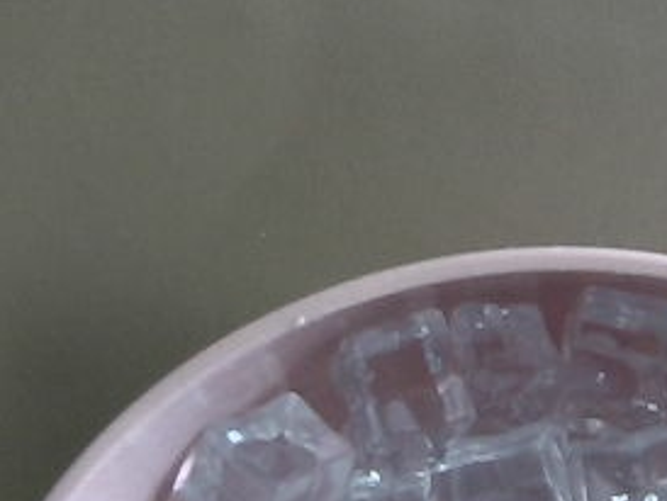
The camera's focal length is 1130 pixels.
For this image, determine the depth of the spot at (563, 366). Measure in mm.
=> About 217 mm.
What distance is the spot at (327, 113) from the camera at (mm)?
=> It's roughly 272 mm from the lens.
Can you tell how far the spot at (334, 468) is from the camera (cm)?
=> It's roughly 22.3 cm from the lens.
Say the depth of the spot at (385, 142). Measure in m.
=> That's 0.270 m.
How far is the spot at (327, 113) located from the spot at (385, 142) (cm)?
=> Just about 1.6 cm.
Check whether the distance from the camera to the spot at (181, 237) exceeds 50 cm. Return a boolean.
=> false
